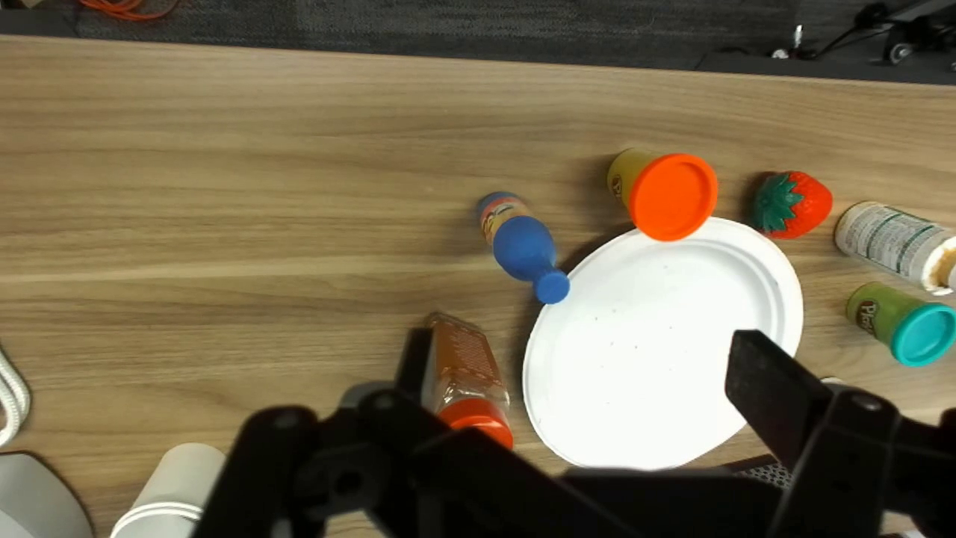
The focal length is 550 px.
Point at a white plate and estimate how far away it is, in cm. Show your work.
Location: (632, 409)
Edges: (575, 463), (742, 225)
Apparent span = √((742 − 575)² + (463 − 225)²) = 291 px
Physical span ≈ 22.1 cm
Depth = focal length × physical span / apparent span = 550 × 22.1 / 291 = 41.8 cm
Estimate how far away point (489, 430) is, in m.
0.281
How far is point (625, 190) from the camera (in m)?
0.322
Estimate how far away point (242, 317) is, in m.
0.349
